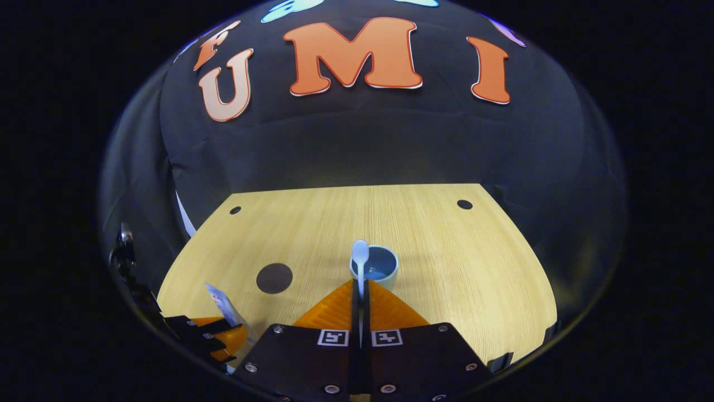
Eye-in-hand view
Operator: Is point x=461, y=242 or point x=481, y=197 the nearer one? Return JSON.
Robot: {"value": "point x=461, y=242"}
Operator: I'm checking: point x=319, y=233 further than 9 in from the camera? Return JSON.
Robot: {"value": true}
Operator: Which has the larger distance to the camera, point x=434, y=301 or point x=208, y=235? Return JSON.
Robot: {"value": "point x=208, y=235"}
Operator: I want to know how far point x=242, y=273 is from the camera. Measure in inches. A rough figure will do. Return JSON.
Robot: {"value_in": 13}
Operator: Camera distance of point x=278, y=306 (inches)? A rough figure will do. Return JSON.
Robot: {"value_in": 11}
